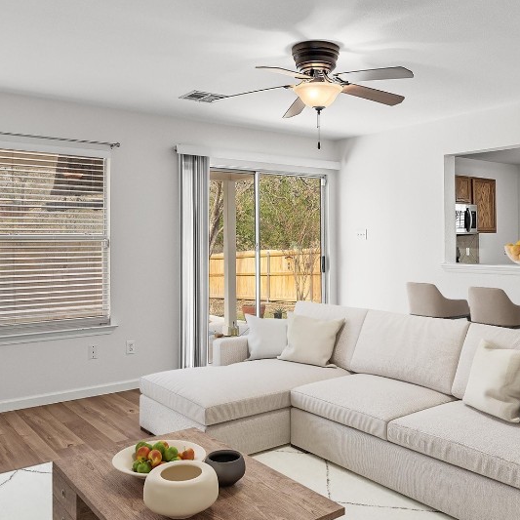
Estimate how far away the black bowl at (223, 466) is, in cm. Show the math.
Edges: (205, 461), (245, 461)
Real size ≈ 15.9 cm
Size in pixels = 245 − 205 = 40 px
Focal length ≈ 620 px
Distance = focal length × real size ÷ size in pixels = 620 × 15.9 ÷ 40 = 246.4 cm
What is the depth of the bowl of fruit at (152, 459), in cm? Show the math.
Edges: (115, 469), (196, 444)
Real size ≈ 34.2 cm
Size in pixels = √((196 − 115)² + (469 − 444)²) = 85 px
Distance = focal length × real size ÷ size in pixels = 620 × 34.2 ÷ 85 = 249.5 cm
